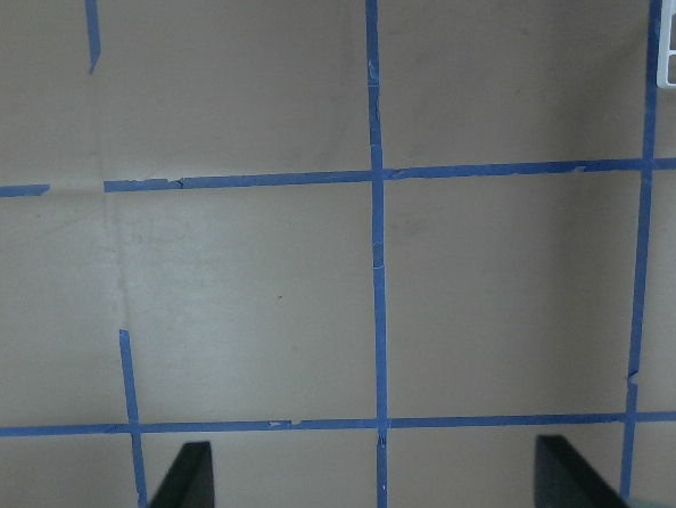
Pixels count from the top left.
Prompt: what is distance of the point at (260, 130) to the camera
Response: 47.3 cm

Prompt: distance the point at (320, 415) and the point at (76, 11)
Response: 42.9 cm

Prompt: 30 cm — is the point at (76, 11) closer than that to the camera? Return a boolean.
Response: false

Prompt: Is the point at (140, 476) nearer to the point the photo was taken from than the point at (41, 13)? Return a boolean.
Response: false

Prompt: Let me check the distance from the point at (260, 130) to the point at (510, 145).
Response: 22.2 cm

Prompt: How much distance separates the camera from the point at (63, 221)?
Response: 49.1 cm

Prompt: Tell me the distance between the camera and the point at (320, 415).
Response: 51.8 cm

